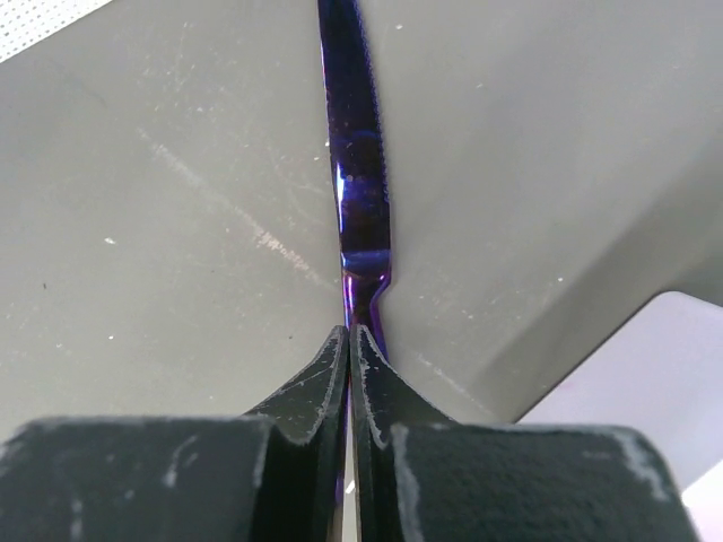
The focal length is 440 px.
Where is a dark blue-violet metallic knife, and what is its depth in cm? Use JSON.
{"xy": [356, 169], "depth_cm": 15.7}
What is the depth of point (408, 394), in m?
0.089
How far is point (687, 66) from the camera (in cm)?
14.8
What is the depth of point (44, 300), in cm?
17.6
